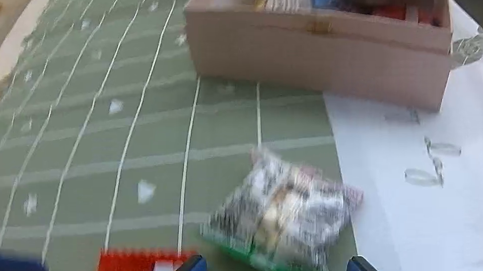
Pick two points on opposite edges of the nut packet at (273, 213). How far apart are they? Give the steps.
True span ~ 6.2 cm
Endpoints: (229, 195), (336, 240)
Span in pixels = sqrt((336 - 229)**2 + (240 - 195)**2) = 116 px
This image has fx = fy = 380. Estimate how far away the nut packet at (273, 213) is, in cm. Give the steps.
Depth = focal length * true span / span in pixels = 380 * 6.2 / 116 = 20.3 cm
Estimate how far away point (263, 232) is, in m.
0.191
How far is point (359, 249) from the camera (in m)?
0.201
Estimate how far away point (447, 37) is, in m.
0.216
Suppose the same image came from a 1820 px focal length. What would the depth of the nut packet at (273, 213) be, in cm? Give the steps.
Depth = focal length * true span / span in pixels = 1820 * 6.2 / 116 = 97.3 cm
